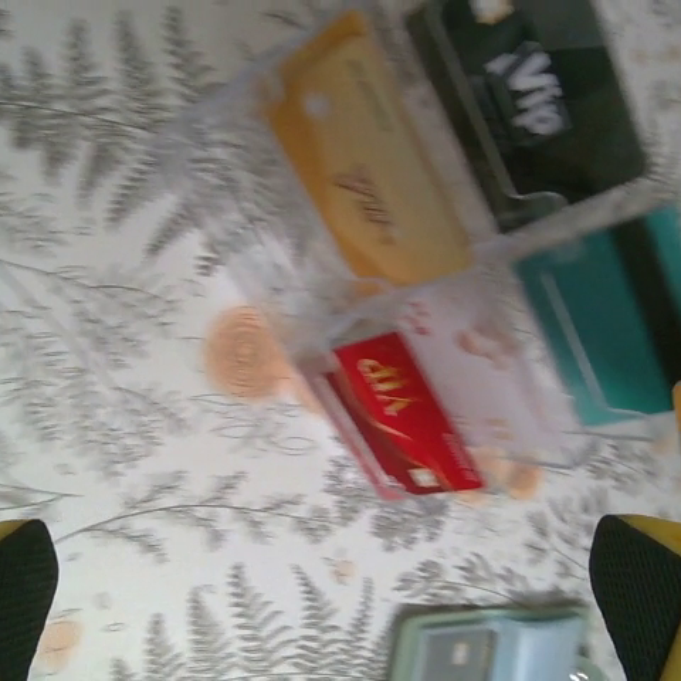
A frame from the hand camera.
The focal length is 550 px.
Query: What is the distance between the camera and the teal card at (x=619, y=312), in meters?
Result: About 0.21 m
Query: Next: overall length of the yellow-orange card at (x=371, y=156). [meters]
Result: About 0.09 m
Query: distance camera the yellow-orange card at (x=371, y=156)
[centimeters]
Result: About 19 cm
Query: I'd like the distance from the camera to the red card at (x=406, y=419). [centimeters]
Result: About 24 cm
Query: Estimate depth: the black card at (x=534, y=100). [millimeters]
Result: About 187 mm
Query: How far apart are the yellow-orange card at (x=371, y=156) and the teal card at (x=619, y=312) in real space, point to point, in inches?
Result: About 4 in
